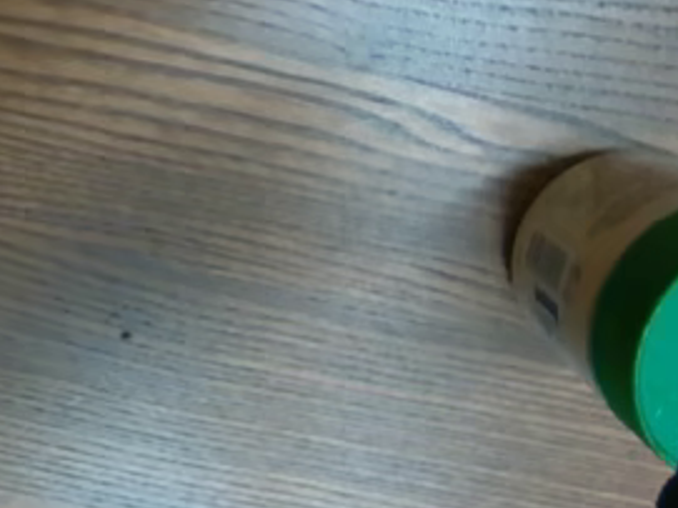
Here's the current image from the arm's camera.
From where the picture was taken, the surface at (656, 419) is about 18.8 cm away.
The surface at (651, 319) and the surface at (616, 16) are 10.7 cm apart.
Of the surface at (491, 58) and the surface at (651, 319), the one nearer the lens is the surface at (651, 319).
The direct distance between the surface at (33, 103) and the surface at (491, 58) works out to 13.7 cm.
The depth of the surface at (33, 103) is 23.1 cm.
